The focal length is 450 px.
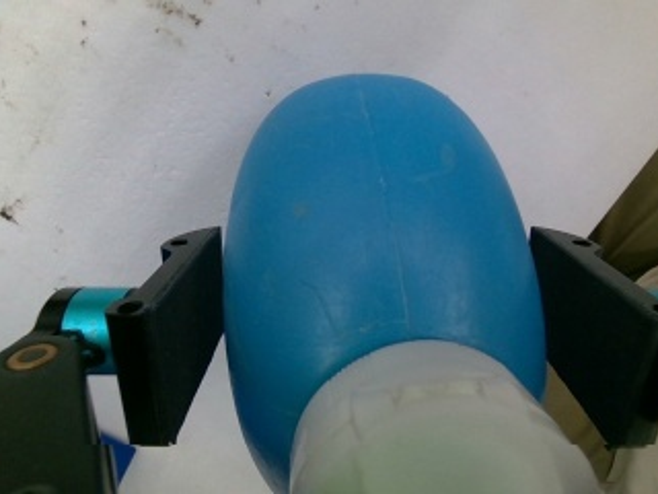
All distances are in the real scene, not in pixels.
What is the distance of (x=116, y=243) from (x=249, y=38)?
119mm

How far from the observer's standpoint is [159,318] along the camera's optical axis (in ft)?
0.241

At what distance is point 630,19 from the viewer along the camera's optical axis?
21.4cm

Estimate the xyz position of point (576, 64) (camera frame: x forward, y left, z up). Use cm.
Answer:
(21.7, -12.2, 9.0)

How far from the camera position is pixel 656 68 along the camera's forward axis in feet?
0.723

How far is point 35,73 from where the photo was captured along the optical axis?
0.202m

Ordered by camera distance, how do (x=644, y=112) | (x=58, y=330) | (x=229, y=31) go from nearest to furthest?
(x=58, y=330)
(x=229, y=31)
(x=644, y=112)

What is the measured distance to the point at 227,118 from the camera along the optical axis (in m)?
0.213

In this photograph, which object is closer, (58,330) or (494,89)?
(58,330)

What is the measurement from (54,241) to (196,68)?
11.1 cm

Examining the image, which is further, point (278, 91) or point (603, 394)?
point (278, 91)

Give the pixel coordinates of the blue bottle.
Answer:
(377,206)

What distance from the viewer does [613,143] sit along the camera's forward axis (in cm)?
22.8

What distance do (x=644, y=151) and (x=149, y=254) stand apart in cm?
26.3

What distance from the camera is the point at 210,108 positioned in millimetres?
211

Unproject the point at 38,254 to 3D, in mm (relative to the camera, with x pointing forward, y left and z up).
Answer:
(224, 145, -4)

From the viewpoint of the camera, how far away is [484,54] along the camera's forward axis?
0.213 meters

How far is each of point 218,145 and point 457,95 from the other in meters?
0.118
